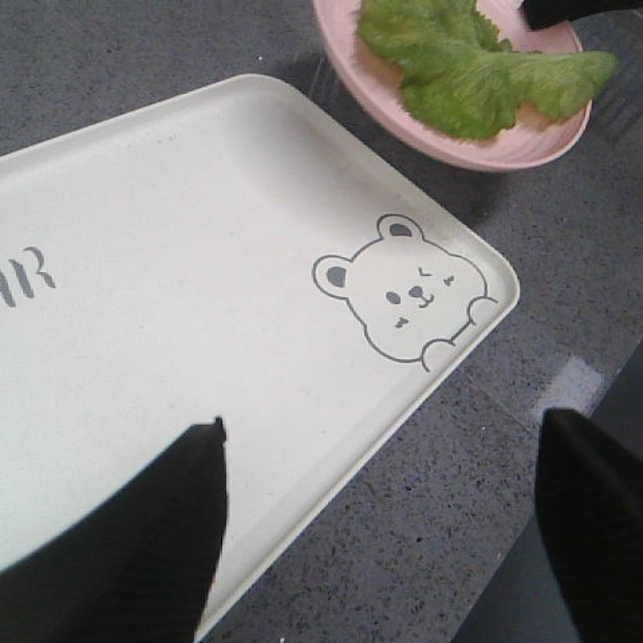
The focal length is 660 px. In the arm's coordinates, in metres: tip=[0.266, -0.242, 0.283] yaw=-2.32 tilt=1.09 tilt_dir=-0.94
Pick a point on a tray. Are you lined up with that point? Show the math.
Tray: at (168, 336)
Where the gripper would land if it went straight down: below the picture
Gap right in the picture: about -0.041 m
Gap up in the picture: about 0.151 m
Picture right, in the arm's axes = (cos(yaw), sin(yaw)) = (cos(-2.32), sin(-2.32)) = (-0.681, -0.732)
Picture up, in the arm's axes = (-sin(yaw), cos(yaw)) = (0.732, -0.681)
Move = gap right * picture right + gap up * picture up = -0.041 * (-0.681, -0.732) + 0.151 * (0.732, -0.681) = (0.138, -0.073) m
New position = tip + move = (0.266, -0.242) + (0.138, -0.073) = (0.404, -0.315) m
Distance to move = sqrt(0.138^2 + (-0.073)^2) = 0.156 m
Lined up (within 0.02 m)? 0.156 >= 0.02, so no
